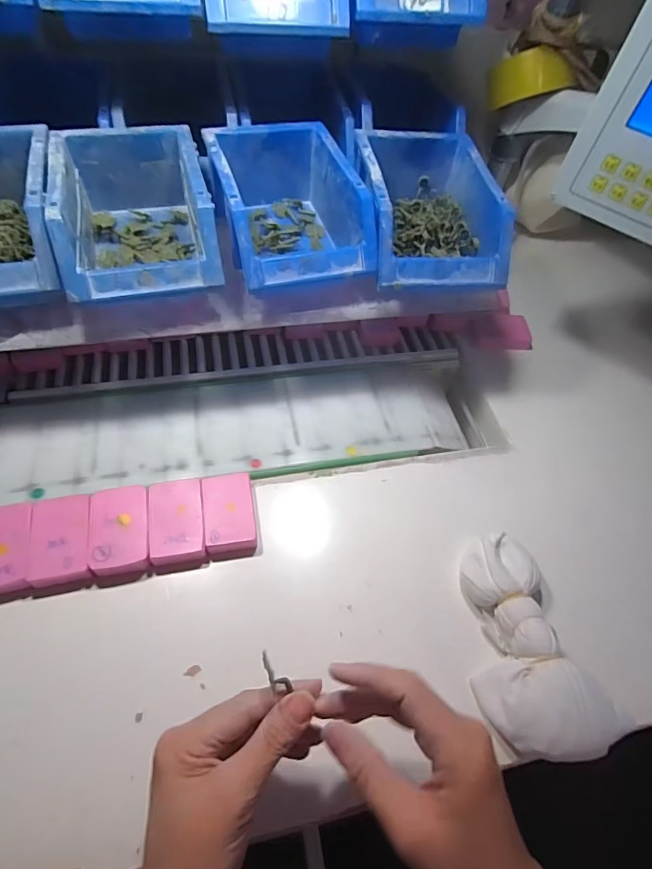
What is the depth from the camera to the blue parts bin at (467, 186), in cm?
45.5
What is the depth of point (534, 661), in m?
0.34
